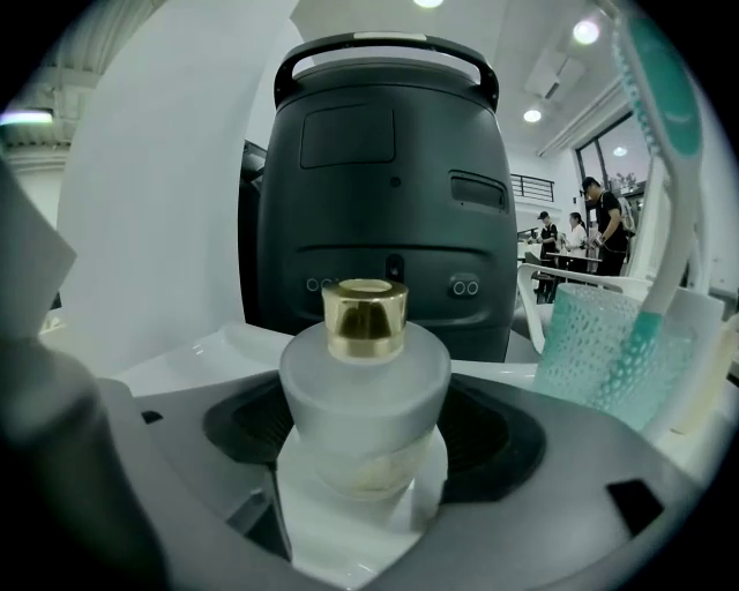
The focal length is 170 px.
> How far from the camera would you say pixel (x=408, y=244) is? Roughly is fine.
about 248 mm
> How much further away from here is pixel (x=236, y=305) than pixel (x=211, y=297)? Roughly is fine.
about 40 mm
> I'm wondering how far pixel (x=470, y=244) is from pixel (x=408, y=244). Roughly is fine.
about 102 mm
> How far is pixel (x=470, y=244) from where the picture was taken? Roughly is fine.
about 246 mm
> What's the z-distance of the large black appliance seen at (x=381, y=174) from the camera? Roughly is fine.
about 231 mm
